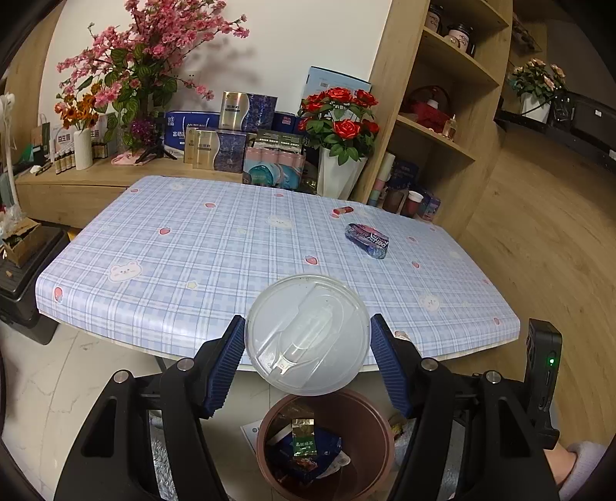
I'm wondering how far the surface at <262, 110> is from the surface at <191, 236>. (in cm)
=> Looks like 62.1 centimetres.
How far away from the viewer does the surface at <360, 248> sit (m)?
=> Around 0.583 metres.
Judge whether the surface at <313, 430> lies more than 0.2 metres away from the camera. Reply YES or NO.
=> YES
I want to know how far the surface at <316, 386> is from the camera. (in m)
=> Close to 0.106 metres.
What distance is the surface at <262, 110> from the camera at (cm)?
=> 78.5 centimetres, roughly.
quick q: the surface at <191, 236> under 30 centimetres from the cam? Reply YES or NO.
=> NO
